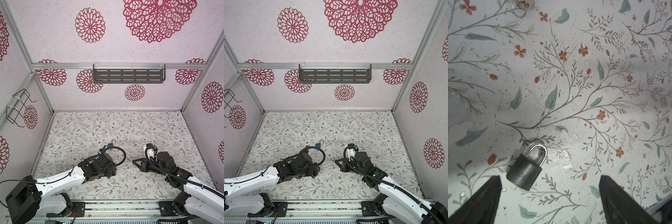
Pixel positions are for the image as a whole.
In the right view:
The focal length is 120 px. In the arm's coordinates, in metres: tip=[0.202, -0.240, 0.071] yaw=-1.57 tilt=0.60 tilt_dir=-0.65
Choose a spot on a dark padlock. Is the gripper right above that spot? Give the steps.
Dark padlock: at (525, 172)
Going straight down, the gripper lands at: (528, 155)
Offset right in the image ≈ -0.007 m
Offset up in the image ≈ -0.014 m
Image right, in the arm's axes = (cos(yaw), sin(yaw)) = (cos(-1.57), sin(-1.57)) = (0.001, -1.000)
Image up, in the arm's axes = (-sin(yaw), cos(yaw)) = (1.000, 0.001)
Move = offset right × image right + offset up × image up = -0.007 × (0.001, -1.000) + (-0.014) × (1.000, 0.001) = (-0.014, 0.007) m
Target = tip + move = (0.202, -0.240) + (-0.014, 0.007) = (0.188, -0.233) m
Length of the move = √((-0.014)² + 0.007²) = 0.016 m
Lined up (within 0.02 m)? 0.016 < 0.02, so yes
